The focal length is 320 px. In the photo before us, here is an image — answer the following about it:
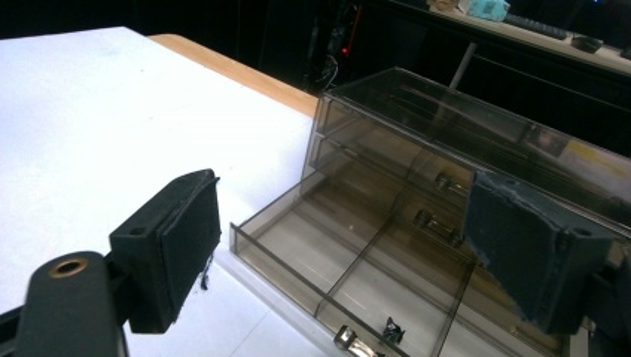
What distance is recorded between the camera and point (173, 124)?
1.154 feet

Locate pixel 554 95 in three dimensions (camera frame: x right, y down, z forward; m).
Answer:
(1.055, -0.362, 1.414)

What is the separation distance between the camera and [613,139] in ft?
4.456

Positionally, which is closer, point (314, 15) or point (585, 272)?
point (585, 272)

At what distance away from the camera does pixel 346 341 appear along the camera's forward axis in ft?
0.606

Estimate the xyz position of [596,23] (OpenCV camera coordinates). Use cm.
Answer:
(116.7, -64.5, 133.7)

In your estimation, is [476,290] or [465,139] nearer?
[476,290]

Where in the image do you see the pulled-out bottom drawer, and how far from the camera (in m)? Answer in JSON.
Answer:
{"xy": [350, 274], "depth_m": 0.240}

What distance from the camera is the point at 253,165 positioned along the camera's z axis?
0.323 meters

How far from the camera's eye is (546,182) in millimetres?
276

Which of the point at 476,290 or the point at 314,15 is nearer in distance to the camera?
the point at 476,290

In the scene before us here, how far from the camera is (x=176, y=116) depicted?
1.199ft

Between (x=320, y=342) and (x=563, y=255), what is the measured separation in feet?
0.541

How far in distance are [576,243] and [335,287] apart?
17.1cm

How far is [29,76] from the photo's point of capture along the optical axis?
0.370 meters

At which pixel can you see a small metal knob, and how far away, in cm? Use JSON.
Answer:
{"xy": [350, 339], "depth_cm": 18.5}

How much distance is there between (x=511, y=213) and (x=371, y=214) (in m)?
0.217

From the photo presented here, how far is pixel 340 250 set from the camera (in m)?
0.257

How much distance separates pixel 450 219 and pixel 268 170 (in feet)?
0.577
